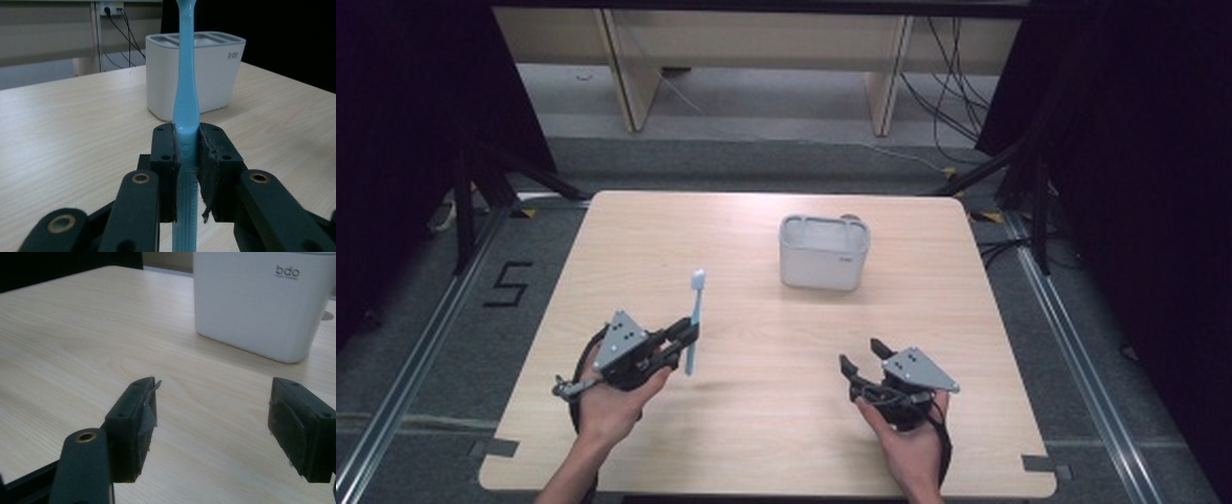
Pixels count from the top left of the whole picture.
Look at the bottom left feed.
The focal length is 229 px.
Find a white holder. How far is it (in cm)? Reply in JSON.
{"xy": [265, 299], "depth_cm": 22.6}
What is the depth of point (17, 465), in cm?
16.1
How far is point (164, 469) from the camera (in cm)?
15.8
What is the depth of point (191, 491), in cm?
14.7
